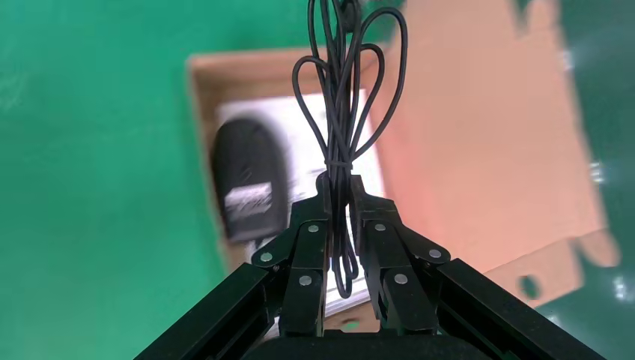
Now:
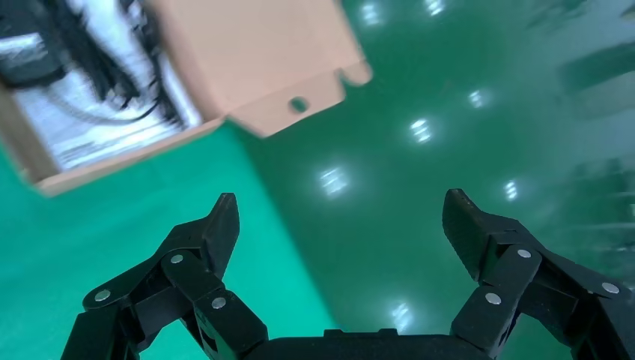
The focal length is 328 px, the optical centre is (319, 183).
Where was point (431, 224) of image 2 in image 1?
out of view
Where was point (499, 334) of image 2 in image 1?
on the gripper
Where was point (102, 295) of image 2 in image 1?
on the gripper
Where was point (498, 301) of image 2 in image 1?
on the gripper
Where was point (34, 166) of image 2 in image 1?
hidden
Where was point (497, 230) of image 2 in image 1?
on the gripper
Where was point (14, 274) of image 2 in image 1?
out of view
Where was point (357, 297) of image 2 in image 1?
out of view
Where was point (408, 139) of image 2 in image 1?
out of view
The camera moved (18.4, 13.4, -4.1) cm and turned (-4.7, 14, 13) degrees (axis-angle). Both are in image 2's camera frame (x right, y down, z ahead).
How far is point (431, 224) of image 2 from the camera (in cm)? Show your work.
In image 1: out of view, so can't triangulate
Depth by eye ≈ 58.8 cm
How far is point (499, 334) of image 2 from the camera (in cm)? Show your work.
In image 1: it moves with the camera, so can't triangulate
Depth by eye ≈ 7.0 cm
